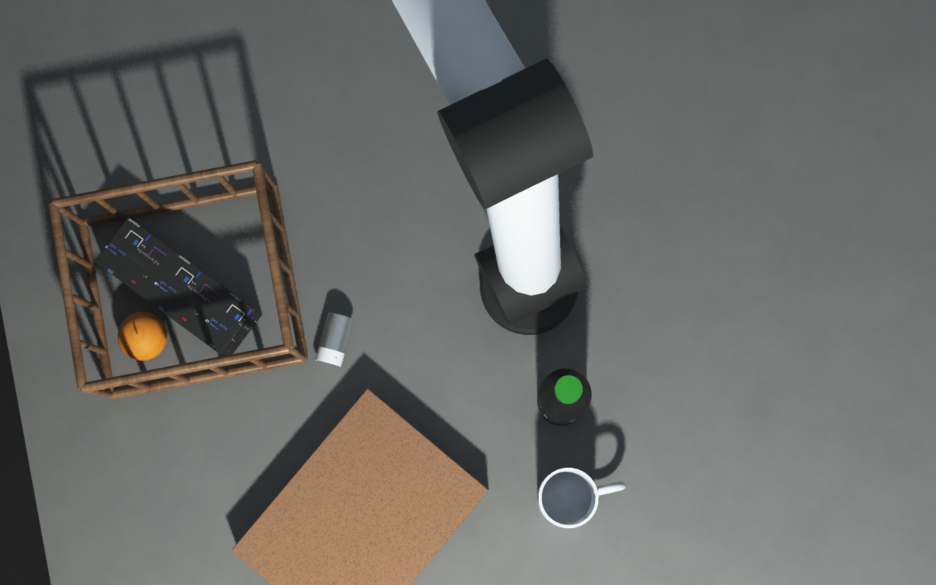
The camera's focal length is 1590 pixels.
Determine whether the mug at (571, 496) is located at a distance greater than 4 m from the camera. no
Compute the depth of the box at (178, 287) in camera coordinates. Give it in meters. 1.92
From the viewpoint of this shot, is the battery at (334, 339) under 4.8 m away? yes
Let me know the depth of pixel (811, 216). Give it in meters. 1.98
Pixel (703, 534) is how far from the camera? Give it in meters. 1.94
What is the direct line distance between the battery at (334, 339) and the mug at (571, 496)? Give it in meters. 0.35
